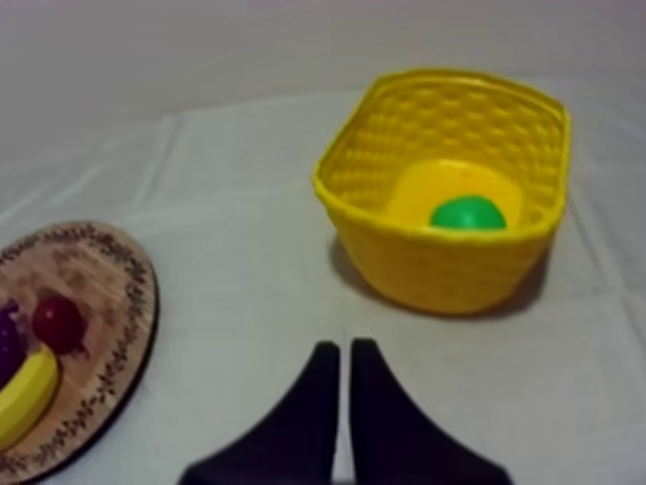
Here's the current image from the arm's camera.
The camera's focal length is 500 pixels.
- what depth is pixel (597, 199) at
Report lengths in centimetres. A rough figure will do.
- 44 cm
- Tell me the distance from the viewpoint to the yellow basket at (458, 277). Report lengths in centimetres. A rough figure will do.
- 33 cm
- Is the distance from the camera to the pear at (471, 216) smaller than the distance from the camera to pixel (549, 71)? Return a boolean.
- true
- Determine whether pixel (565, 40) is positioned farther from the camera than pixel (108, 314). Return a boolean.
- true
